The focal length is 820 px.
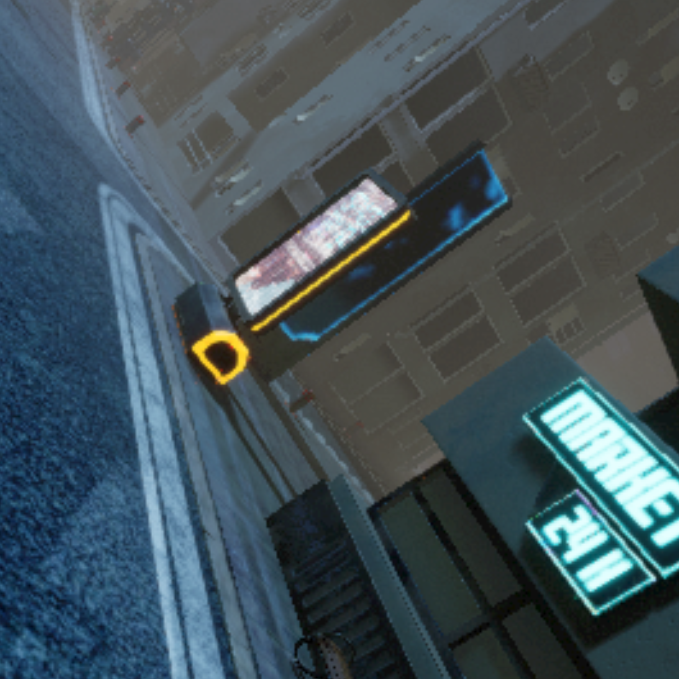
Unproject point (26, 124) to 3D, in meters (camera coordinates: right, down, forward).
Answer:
(-4.33, -2.87, 11.53)

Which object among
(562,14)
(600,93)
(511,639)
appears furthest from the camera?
(600,93)

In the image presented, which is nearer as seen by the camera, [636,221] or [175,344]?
[175,344]

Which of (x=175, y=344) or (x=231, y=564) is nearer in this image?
(x=231, y=564)

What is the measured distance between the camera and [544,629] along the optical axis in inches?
262

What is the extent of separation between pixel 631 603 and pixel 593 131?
23.4 meters

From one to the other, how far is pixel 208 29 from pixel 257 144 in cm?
1292

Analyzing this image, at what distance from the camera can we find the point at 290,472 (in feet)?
39.8

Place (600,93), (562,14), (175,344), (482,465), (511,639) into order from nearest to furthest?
(511,639), (482,465), (175,344), (562,14), (600,93)

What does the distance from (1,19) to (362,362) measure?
14633 mm

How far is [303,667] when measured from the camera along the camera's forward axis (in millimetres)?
6628

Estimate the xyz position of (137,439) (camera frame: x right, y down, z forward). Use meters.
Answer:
(-1.76, 0.88, 6.91)

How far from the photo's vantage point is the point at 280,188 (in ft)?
77.5

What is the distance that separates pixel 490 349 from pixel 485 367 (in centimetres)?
181

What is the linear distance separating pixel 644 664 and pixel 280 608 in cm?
309

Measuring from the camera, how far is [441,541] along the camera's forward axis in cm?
778

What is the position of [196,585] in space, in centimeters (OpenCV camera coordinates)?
(-109, 187, 591)

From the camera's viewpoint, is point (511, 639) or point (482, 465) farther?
point (482, 465)

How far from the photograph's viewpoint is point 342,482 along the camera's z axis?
28.6ft

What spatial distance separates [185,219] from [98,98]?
3.96 m

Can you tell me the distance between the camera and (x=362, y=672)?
669 cm

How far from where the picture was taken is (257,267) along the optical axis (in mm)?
12374

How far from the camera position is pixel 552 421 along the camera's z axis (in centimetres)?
768
